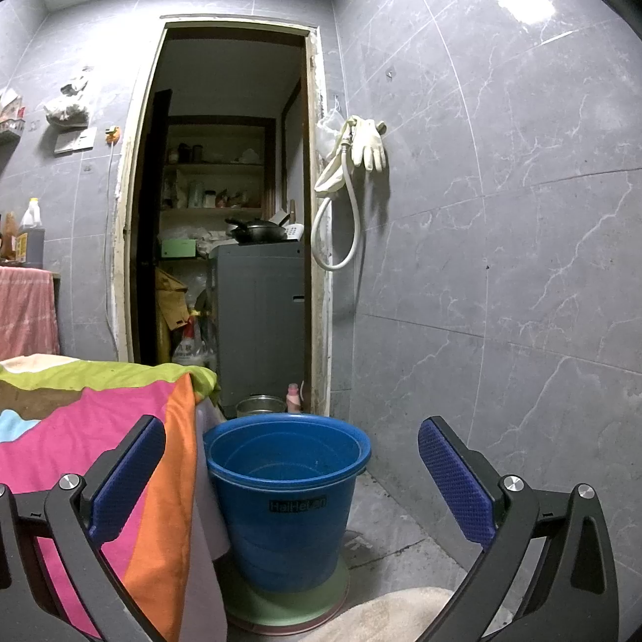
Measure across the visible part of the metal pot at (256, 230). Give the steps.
Real size ≈ 29.9 cm
Edges: (230, 231), (285, 231)
Size in pixels = 285 - 230 = 55 px
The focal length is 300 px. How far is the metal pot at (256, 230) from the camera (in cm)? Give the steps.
Depth = focal length × real size / size in pixels = 300 × 29.9 / 55 = 163.1 cm
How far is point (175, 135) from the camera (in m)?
1.945
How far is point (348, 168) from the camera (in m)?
0.880
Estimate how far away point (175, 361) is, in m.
1.794
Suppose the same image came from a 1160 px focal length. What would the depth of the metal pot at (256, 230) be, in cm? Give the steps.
Depth = focal length × real size / size in pixels = 1160 × 29.9 / 55 = 630.6 cm
